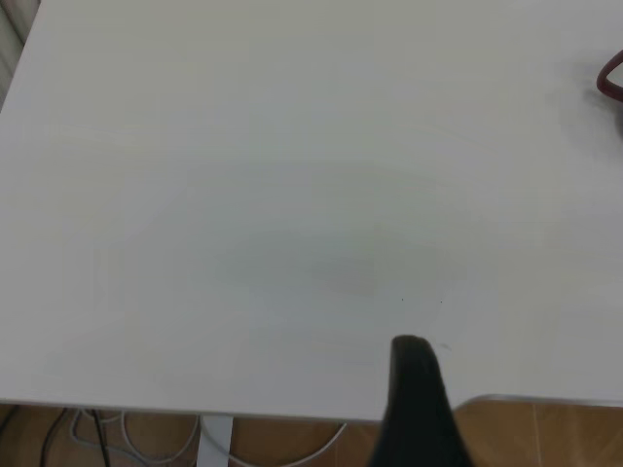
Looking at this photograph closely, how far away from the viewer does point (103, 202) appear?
1.740 ft

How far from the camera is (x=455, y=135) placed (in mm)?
561

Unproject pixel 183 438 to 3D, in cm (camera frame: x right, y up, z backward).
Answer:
(-28.7, -42.3, -128.3)

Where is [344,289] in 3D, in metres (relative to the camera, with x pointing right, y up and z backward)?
(0.022, -0.041, -0.495)

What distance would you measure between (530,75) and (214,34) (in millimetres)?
319

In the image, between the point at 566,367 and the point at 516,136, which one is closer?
the point at 566,367

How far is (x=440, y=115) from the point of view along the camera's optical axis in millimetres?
571

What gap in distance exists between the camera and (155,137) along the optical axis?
560mm

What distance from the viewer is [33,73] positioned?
1.947ft

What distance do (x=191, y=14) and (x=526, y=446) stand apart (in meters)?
1.04

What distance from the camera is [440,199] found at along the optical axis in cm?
53.2

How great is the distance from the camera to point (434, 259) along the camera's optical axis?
0.51m

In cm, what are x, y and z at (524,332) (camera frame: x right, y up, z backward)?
(16.4, -7.3, -47.9)

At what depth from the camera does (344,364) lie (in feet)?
1.53

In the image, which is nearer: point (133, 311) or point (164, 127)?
point (133, 311)

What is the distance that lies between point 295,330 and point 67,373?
0.585 feet

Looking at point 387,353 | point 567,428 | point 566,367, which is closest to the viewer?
point 387,353

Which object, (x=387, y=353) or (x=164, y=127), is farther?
(x=164, y=127)

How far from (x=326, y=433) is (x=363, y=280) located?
0.88m

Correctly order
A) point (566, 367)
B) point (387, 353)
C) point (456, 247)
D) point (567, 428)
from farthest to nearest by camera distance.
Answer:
point (567, 428), point (456, 247), point (566, 367), point (387, 353)

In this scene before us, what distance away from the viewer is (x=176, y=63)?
599 millimetres

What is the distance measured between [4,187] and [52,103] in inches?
3.79

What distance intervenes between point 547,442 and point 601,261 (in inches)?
33.09
